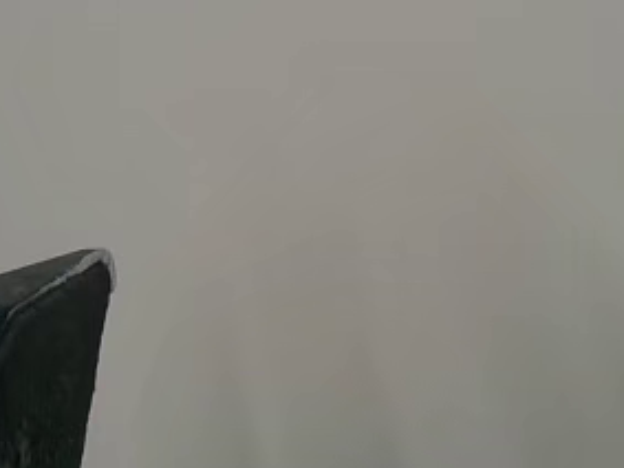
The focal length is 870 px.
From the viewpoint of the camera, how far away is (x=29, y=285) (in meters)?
0.083

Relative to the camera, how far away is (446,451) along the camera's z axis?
0.526 ft

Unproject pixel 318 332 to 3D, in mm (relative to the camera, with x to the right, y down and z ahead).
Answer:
(1, 19, 173)

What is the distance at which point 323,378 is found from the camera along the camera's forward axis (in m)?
0.168

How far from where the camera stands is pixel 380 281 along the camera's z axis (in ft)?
0.587

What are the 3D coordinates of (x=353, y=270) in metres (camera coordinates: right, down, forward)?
(0.009, 0.007, 0.180)

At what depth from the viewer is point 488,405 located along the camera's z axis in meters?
0.164

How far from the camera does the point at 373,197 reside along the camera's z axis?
19.0 cm

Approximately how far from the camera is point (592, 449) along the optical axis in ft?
0.516

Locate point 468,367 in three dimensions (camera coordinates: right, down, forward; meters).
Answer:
(0.030, 0.026, 0.168)

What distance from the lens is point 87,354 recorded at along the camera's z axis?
93 mm

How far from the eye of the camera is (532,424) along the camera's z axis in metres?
0.161
